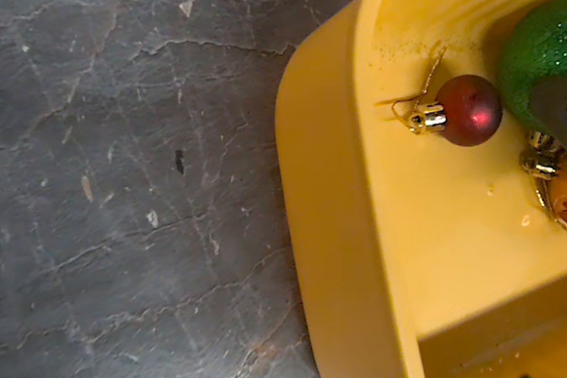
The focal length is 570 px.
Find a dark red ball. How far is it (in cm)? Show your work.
Pixel: (471, 102)
Edge pixels: (465, 74), (476, 144)
Size in pixels = √((476 − 465)² + (144 − 74)²) = 71 px
True size ≈ 2.8 cm
Depth = focal length × true size / size in pixels = 570 × 2.8 / 71 = 22.5 cm
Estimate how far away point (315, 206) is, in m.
0.176
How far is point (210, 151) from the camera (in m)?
0.192
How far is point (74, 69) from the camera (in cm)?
17.2
